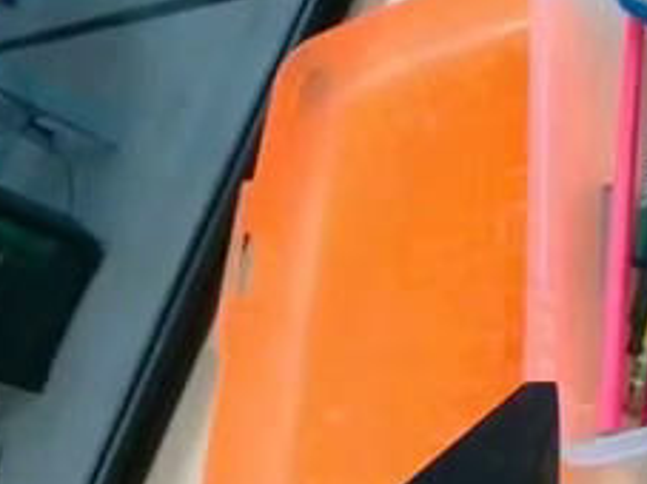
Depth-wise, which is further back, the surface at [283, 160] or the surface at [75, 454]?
It would be the surface at [75, 454].
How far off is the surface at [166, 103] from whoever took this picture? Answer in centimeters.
Approximately 302.6 centimeters.
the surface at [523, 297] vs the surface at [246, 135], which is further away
Looks like the surface at [246, 135].
